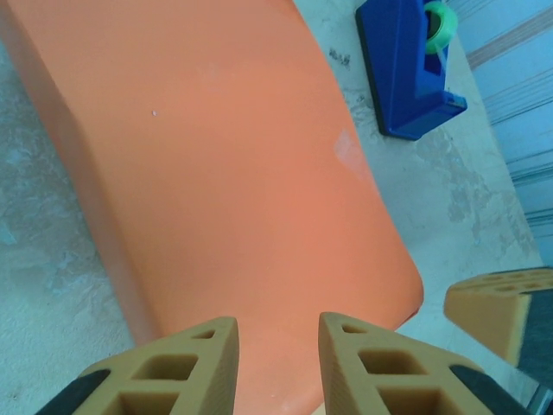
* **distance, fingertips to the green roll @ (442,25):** 34.6 cm
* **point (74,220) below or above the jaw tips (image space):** above
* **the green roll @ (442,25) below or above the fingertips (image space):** above
